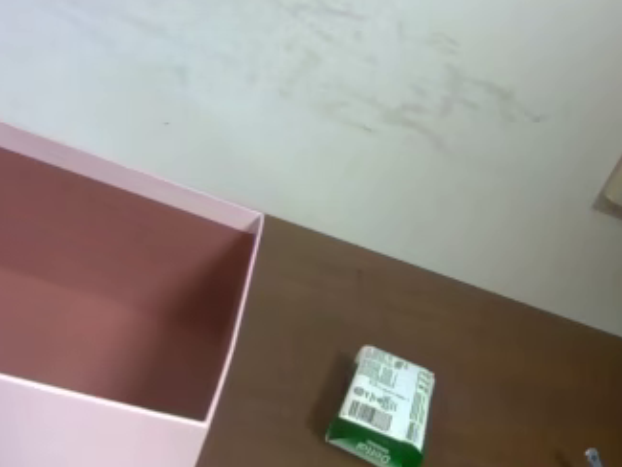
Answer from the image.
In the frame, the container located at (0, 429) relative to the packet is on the left.
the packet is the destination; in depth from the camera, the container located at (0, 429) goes farther
